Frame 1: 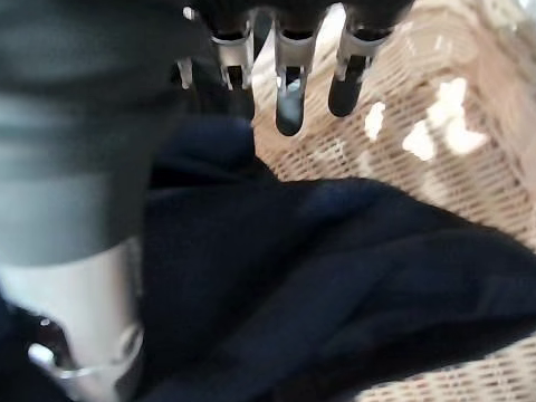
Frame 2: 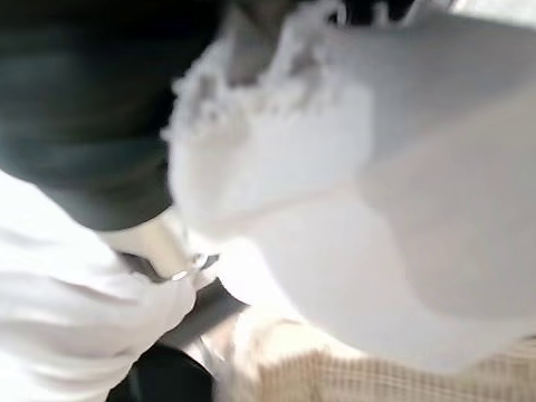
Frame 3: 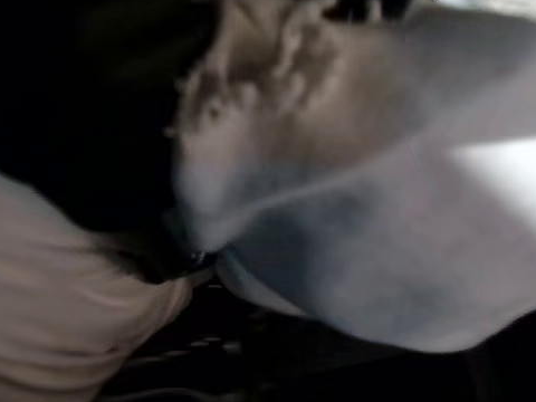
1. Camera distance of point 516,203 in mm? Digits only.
67
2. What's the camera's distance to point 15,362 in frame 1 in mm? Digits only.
92
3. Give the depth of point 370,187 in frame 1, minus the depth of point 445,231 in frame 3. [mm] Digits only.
61
